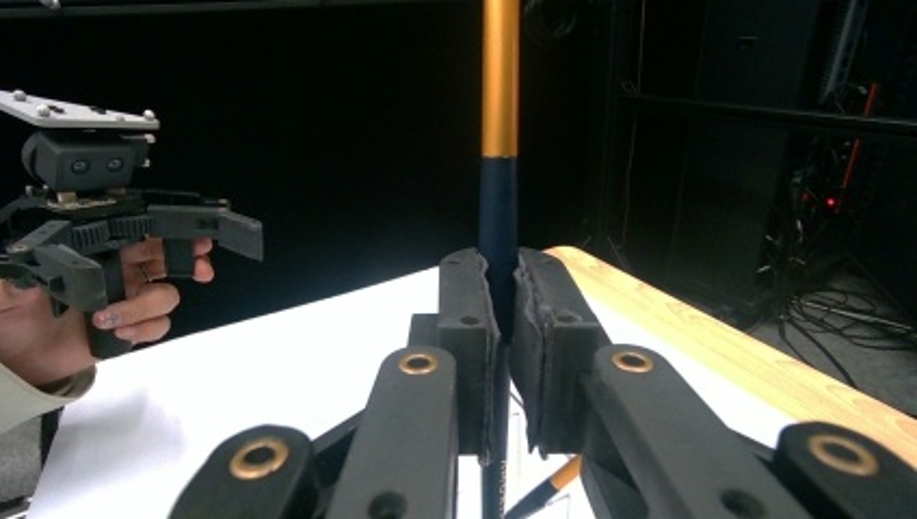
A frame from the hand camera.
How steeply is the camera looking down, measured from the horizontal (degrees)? ~26 deg
